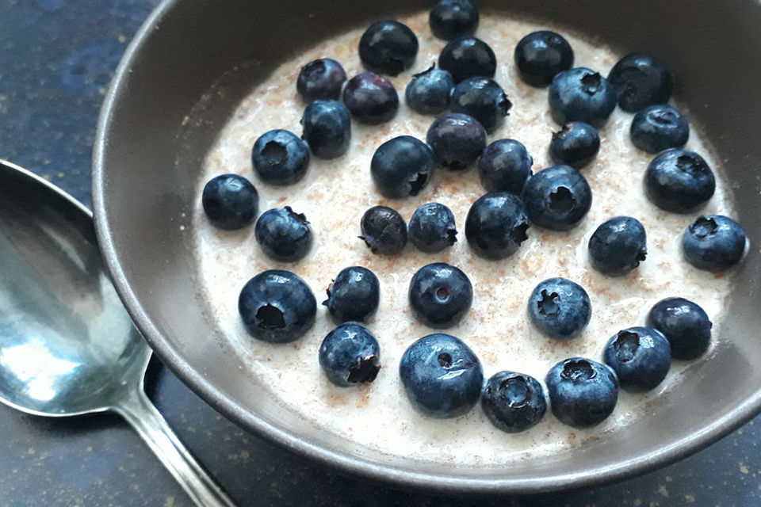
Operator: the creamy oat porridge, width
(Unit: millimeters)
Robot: 113
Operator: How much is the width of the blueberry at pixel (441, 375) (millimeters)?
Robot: 17
